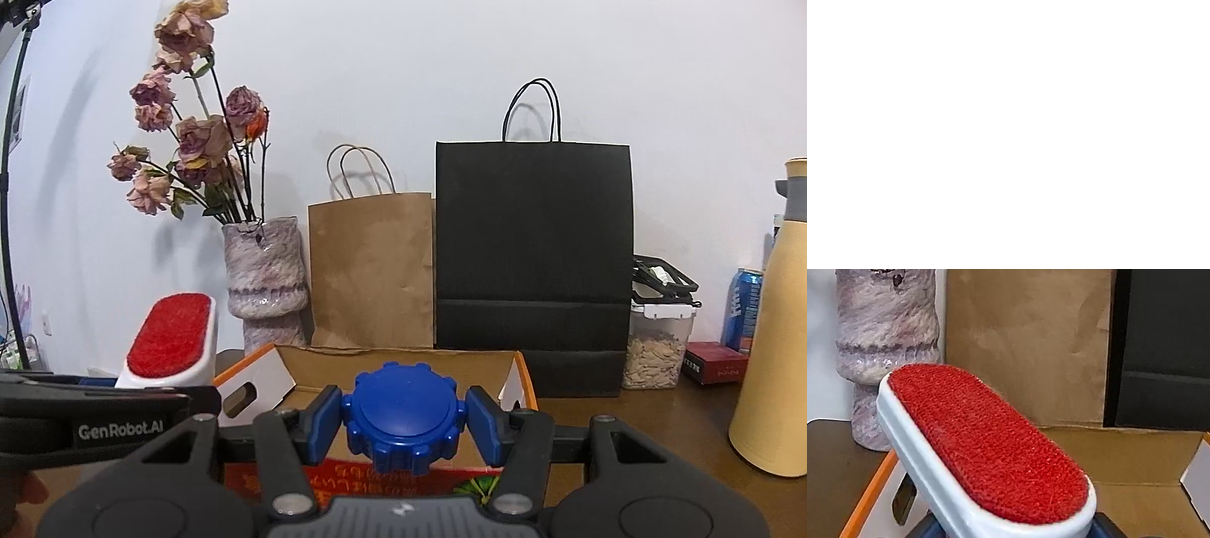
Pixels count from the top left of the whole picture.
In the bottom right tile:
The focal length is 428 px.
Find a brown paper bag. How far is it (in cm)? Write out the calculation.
Location: (1029, 333)
Opposite edges: (946, 295), (1109, 304)
Size in pixels = √((1109 − 946)² + (304 − 295)²) = 163 px
Physical size ≈ 20.7 cm
Depth = focal length × physical size ÷ size in pixels = 428 × 20.7 ÷ 163 = 54.4 cm
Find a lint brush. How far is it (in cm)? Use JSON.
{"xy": [987, 449], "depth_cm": 15.1}
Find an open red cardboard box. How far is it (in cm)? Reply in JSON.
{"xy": [1157, 486], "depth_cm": 47.9}
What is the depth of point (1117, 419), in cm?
48.9
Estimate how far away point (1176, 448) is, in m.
0.46
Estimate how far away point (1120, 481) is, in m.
0.48
